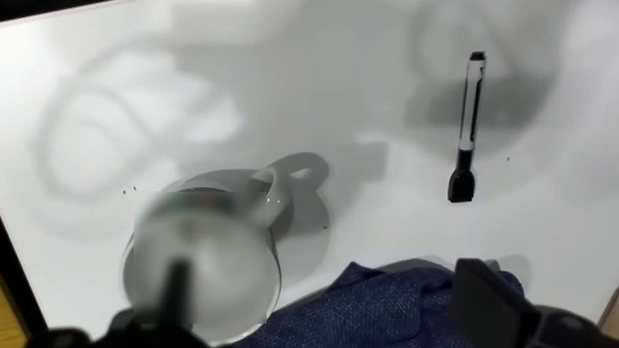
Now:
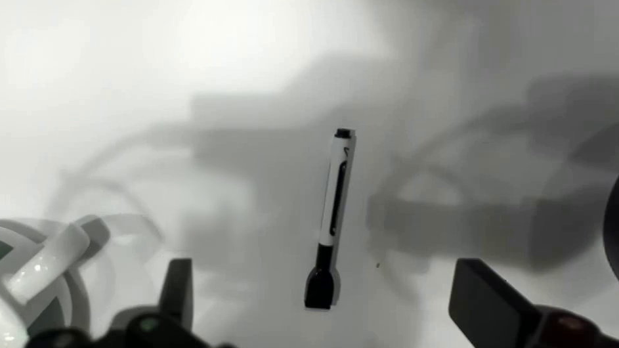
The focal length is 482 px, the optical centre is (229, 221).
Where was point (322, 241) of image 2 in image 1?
[462, 147]
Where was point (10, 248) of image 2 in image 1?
[232, 193]
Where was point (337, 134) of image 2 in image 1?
[472, 57]
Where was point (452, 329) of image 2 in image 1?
[574, 200]
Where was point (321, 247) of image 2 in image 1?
[461, 151]
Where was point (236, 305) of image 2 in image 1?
[392, 211]
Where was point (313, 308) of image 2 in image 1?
[457, 202]
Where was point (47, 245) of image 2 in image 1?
[272, 185]
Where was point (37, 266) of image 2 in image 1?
[268, 200]
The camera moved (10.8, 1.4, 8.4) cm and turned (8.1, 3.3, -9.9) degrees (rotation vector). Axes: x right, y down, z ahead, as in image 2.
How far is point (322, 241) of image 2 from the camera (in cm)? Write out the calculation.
Match in image 1: (462, 147)
Lens distortion: small
Without the rotation = (462, 147) rotated by (-8.1, -3.3, 9.9) degrees = (431, 254)
Shift in x = 431 - 322 = 109 px
Pixels from centre = 431 - 229 = 202 px
Depth = (focal length * move right - pixels from centre * move ahead) / shift = (482 * 10.8 - 202 * 8.4) / 109 = (5205.6 - 1696.8) / 109 = 3508.8 / 109 = 32.2 cm
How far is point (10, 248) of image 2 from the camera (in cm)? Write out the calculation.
Match in image 1: (232, 193)
Lens distortion: small
Without the rotation = (232, 193) rotated by (-8.1, -3.3, 9.9) degrees = (203, 259)
Shift in x = 203 - 10 = 193 px
Pixels from centre = 203 - 229 = -26 px
Depth = (focal length * move right - pixels from centre * move ahead) / shift = (482 * 10.8 - (-26) * 8.4) / 193 = (5205.6 - (-218.4)) / 193 = 5424 / 193 = 28.1 cm
